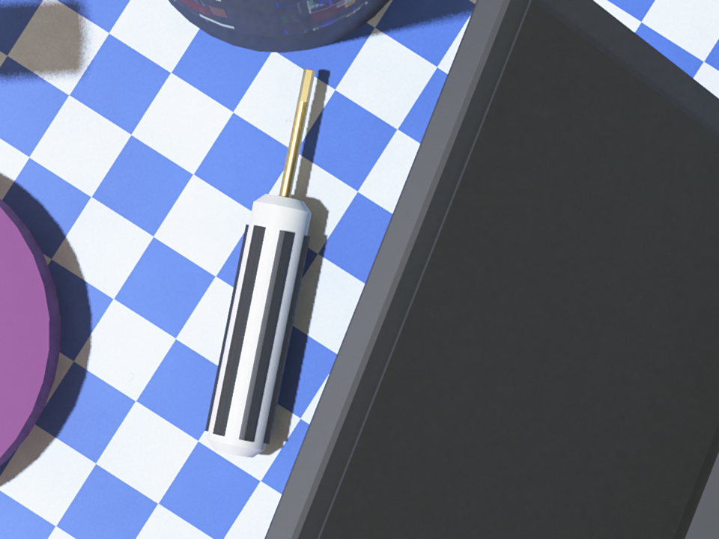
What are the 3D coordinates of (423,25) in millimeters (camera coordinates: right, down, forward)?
(20, -75, 705)

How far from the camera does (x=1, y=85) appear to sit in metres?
0.705

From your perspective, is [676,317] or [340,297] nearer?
[676,317]

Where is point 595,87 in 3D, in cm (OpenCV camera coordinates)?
(5.7, -4.4, 55.2)

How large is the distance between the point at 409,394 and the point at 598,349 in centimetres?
8.9

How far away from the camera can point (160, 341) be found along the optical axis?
27.67 inches

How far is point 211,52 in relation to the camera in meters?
0.705

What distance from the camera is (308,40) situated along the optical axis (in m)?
0.683

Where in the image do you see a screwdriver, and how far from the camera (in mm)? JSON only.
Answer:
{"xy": [262, 310], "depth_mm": 684}

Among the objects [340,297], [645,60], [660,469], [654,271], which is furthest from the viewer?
[340,297]

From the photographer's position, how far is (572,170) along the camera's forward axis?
556 mm

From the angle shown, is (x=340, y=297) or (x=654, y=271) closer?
(x=654, y=271)

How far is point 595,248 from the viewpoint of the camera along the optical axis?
1.898 ft

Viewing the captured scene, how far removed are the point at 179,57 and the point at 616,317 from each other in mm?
178

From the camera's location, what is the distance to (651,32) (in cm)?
70.4

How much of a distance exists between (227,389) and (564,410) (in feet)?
0.425

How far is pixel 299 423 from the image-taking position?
70.2 centimetres

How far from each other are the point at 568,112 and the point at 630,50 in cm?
2.9
